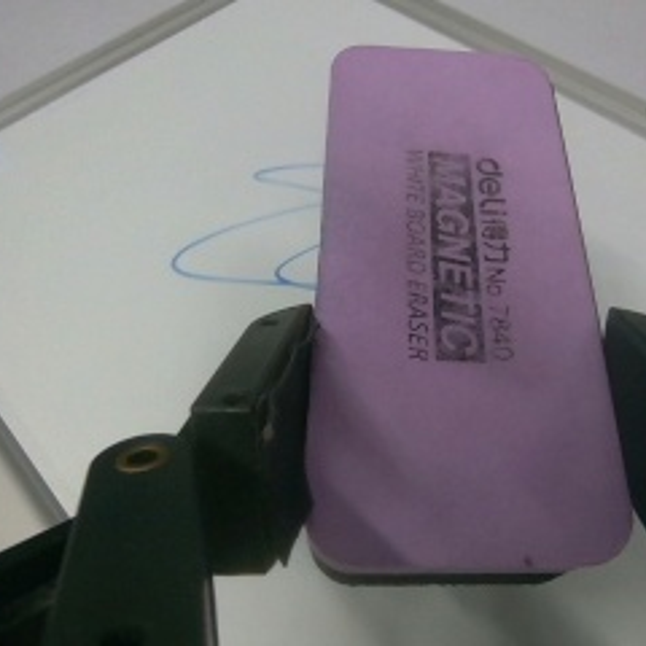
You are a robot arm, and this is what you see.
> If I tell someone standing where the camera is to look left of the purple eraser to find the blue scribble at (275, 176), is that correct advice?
yes
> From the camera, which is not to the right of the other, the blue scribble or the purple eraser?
the blue scribble
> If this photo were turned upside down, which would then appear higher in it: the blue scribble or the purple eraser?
the purple eraser
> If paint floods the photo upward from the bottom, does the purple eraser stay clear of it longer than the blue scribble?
no
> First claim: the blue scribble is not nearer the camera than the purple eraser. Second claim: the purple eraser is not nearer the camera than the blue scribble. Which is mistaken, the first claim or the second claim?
the second claim
